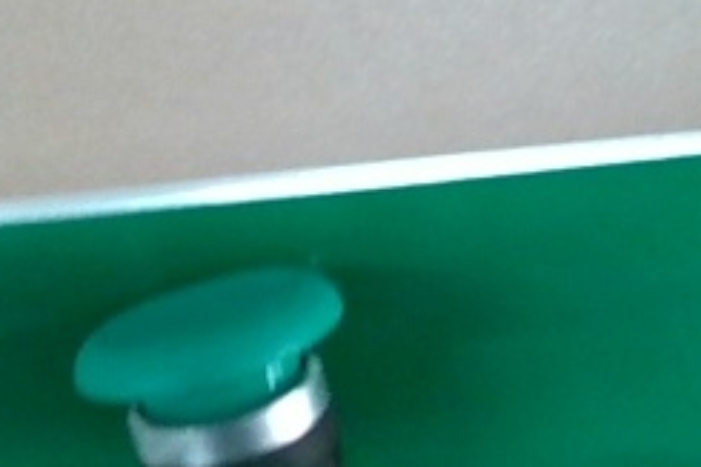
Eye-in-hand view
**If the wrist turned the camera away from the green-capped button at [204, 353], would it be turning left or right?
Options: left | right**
right

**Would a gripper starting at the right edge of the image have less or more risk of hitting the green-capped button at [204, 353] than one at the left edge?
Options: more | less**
less

